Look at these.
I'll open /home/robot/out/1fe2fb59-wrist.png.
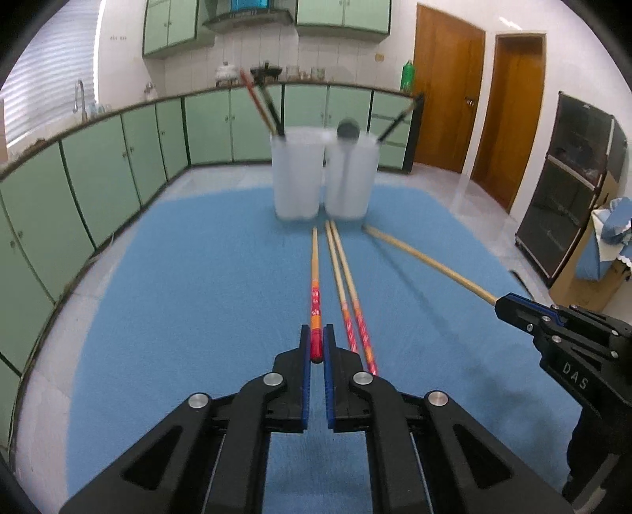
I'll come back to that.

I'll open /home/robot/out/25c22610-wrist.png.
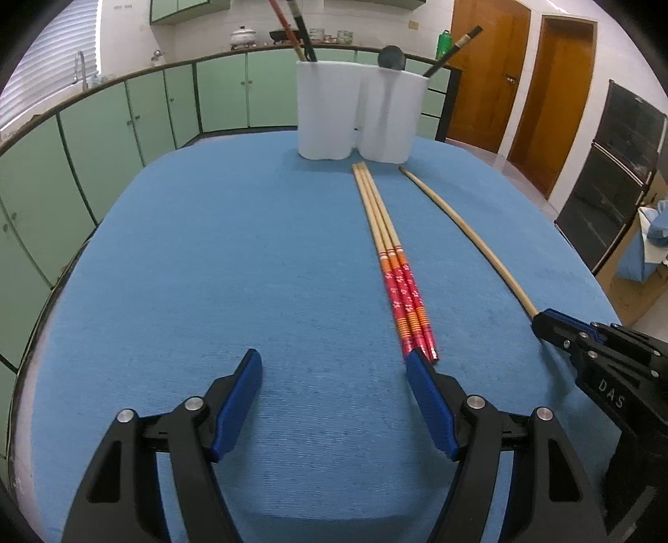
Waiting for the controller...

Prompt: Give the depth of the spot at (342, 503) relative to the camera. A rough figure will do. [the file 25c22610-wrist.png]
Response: 82 millimetres

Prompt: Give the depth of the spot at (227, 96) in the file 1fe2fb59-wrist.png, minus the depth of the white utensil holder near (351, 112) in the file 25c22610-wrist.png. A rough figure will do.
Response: 1330 millimetres

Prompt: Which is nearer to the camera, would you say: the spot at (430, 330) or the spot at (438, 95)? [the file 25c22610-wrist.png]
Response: the spot at (430, 330)

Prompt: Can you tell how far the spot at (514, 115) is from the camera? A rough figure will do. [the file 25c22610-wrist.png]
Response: 1749 millimetres

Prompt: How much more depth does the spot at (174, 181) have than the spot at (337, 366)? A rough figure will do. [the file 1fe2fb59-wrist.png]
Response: 1671 millimetres

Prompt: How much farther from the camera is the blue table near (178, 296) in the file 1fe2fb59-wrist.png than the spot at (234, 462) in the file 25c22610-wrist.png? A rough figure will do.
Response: 141 millimetres

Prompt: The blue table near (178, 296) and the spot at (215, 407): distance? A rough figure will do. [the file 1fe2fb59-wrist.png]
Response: 202 millimetres

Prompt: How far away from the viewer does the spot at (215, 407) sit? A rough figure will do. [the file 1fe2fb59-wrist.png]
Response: 66 millimetres

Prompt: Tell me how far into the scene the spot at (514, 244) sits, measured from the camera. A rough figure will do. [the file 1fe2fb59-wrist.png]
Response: 1342 millimetres

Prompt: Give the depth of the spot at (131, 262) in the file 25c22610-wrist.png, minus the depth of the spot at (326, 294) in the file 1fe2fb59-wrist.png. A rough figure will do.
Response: -89 millimetres

